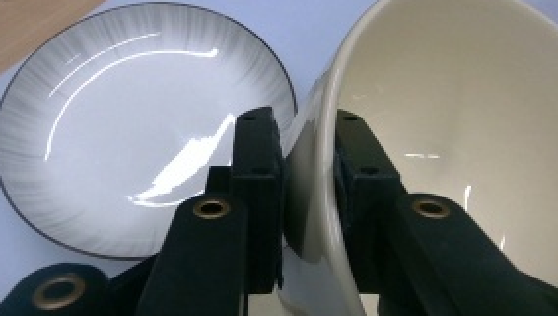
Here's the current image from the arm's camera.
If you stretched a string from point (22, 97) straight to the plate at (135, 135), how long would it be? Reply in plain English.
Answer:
Close to 7.2 centimeters.
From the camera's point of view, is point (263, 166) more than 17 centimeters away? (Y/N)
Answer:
N
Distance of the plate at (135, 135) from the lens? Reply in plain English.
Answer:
About 28.2 centimeters from the camera.
